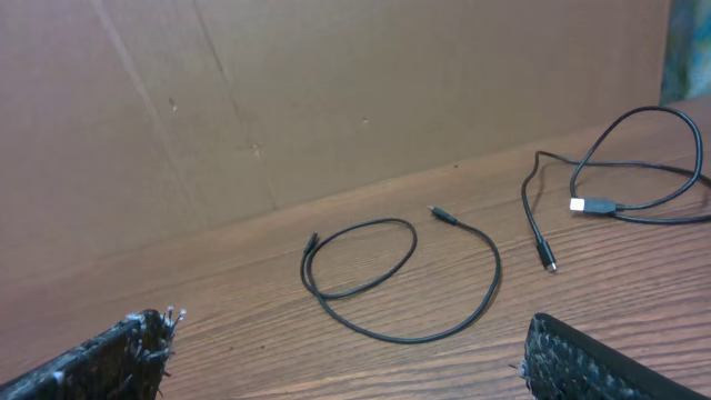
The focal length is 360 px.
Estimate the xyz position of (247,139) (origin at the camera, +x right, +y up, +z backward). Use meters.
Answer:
(-0.177, 0.099, -0.606)

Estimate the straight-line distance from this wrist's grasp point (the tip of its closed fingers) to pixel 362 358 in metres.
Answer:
0.241

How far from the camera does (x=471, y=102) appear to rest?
0.578 metres

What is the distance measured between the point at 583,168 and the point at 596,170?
0.016 meters

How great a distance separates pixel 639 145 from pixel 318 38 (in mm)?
478

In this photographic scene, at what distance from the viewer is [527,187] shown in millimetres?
478

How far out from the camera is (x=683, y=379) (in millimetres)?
226

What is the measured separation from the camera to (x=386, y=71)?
0.560m

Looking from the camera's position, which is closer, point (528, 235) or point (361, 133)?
point (528, 235)

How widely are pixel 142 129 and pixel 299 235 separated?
0.324 metres

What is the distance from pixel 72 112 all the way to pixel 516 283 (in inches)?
27.46

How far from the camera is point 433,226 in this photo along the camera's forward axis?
1.514 feet

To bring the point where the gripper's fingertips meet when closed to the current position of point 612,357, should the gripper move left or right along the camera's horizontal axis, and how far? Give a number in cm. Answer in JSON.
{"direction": "right", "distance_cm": 5.0}

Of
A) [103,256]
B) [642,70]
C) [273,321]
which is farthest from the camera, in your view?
[103,256]

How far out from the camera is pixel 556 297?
309 millimetres

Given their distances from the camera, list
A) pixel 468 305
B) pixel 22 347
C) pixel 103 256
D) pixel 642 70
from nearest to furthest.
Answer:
pixel 468 305
pixel 22 347
pixel 642 70
pixel 103 256

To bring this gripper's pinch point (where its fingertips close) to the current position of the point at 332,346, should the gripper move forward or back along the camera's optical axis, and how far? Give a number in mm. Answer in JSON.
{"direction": "forward", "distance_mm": 238}

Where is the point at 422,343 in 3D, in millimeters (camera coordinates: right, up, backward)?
(60, -125, -307)

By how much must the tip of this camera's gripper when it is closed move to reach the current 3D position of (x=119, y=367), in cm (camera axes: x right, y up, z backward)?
(-4.8, 0.0, 2.1)

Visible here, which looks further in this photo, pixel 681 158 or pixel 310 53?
pixel 310 53

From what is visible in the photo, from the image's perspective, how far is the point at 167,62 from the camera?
1.823 ft

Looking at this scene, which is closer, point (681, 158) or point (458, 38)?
point (681, 158)

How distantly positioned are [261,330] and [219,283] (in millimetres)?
140

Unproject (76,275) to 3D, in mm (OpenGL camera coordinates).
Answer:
(-511, -143, -661)

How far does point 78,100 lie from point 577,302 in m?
0.733

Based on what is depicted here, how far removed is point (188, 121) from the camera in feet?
1.947

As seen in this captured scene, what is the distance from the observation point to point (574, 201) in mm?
400
